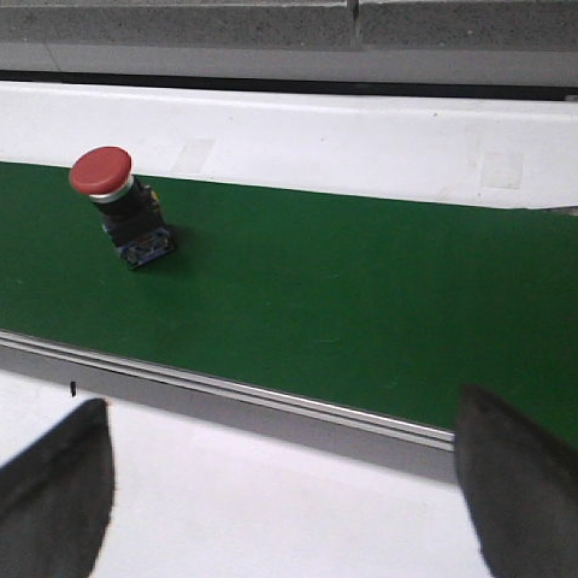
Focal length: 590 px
how far is the hand from the green conveyor belt at pixel column 355, row 301 at the finger tips
I need it in mm. Digits only.
227
Determine whether the red button at pixel column 101, row 171 is positioned to the right of the gripper in the frame. Yes or no?
no
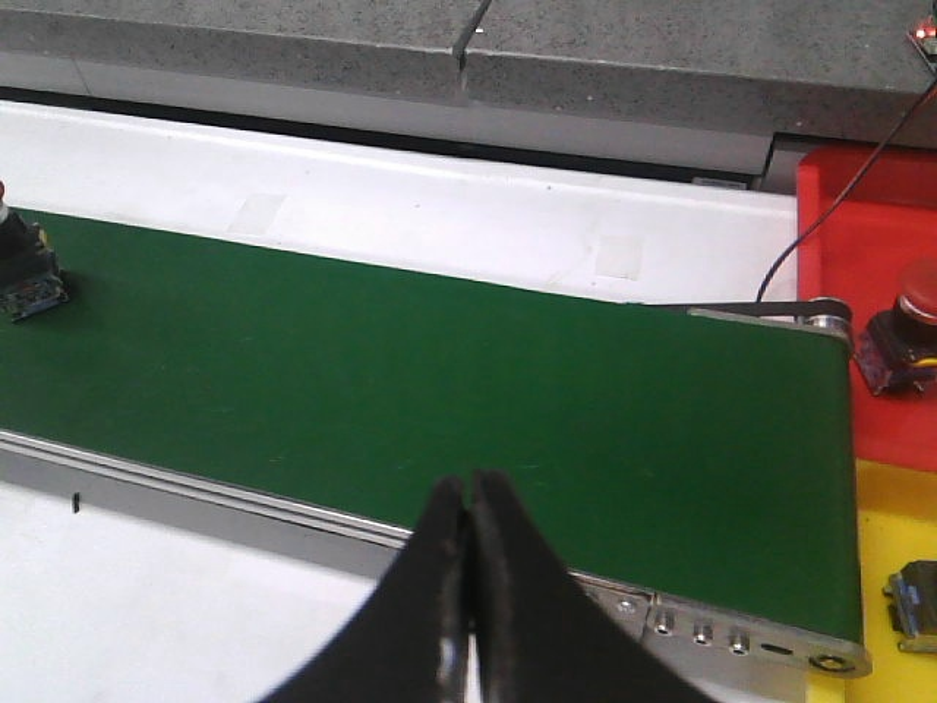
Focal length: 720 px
how far is the hand from the green conveyor belt at pixel column 671, row 445 at the finger tips
I need it in mm. Digits only.
227
Determine whether the red button at pixel column 918, row 277 is positioned to the right of the gripper in the frame. Yes or no?
yes
